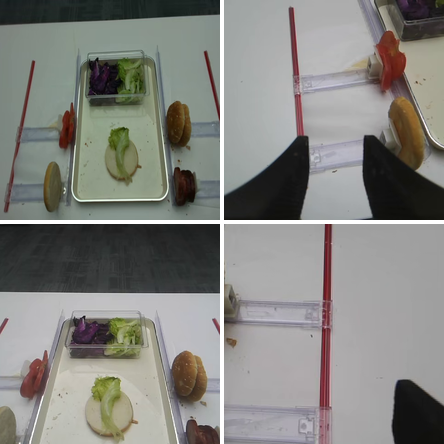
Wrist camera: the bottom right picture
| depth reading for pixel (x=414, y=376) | 37.0 cm |
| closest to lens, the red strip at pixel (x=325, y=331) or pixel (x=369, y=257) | the red strip at pixel (x=325, y=331) |
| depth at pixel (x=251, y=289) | 41.6 cm |
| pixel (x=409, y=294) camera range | 42.9 cm |
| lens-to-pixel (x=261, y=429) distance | 32.6 cm |
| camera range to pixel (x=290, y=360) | 36.7 cm |
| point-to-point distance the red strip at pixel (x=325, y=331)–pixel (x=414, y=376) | 11.0 cm |
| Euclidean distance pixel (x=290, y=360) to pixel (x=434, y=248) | 26.8 cm |
